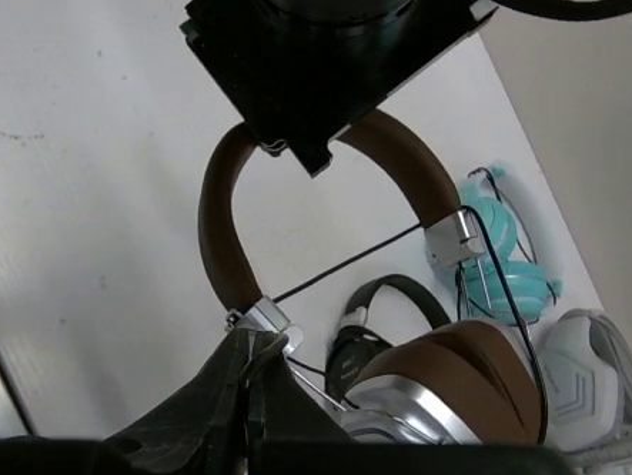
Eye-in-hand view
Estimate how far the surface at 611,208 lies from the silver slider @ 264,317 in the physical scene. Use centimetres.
Approximately 63.4 cm.
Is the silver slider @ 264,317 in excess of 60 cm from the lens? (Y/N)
N.
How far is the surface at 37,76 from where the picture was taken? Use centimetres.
Approximately 41.4 cm.
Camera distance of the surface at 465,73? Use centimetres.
Approximately 74.2 cm.
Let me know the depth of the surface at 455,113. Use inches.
Approximately 27.8 in.
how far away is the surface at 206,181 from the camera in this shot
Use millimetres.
Approximately 261 mm.
